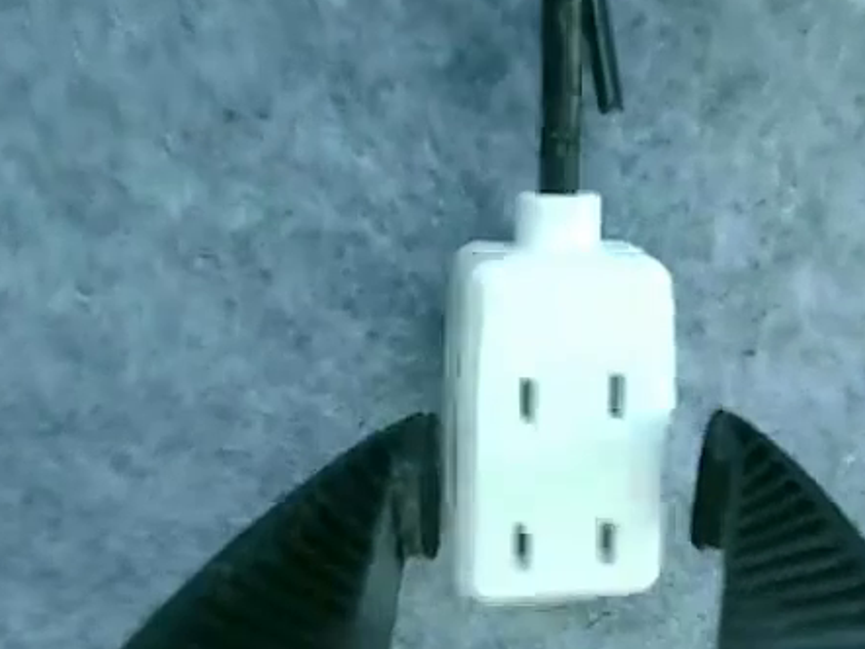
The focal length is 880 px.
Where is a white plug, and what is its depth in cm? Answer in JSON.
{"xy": [563, 346], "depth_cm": 11.0}
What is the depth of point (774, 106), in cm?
13.1
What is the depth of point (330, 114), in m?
0.128
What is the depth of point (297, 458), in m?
0.136
